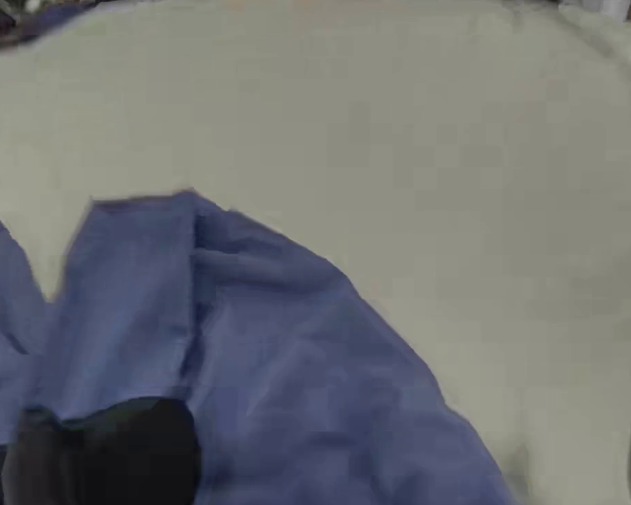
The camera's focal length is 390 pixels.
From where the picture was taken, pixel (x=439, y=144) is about 27.1 centimetres away.
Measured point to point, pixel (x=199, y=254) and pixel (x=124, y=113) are 26.8 centimetres apart.
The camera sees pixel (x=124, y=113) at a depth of 37.8 centimetres.
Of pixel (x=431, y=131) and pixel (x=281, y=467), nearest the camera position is pixel (x=281, y=467).
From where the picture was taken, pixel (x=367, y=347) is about 16.9 centimetres away.
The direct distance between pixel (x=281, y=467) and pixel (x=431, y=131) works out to 24.9 centimetres.
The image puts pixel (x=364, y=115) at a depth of 30.8 centimetres.
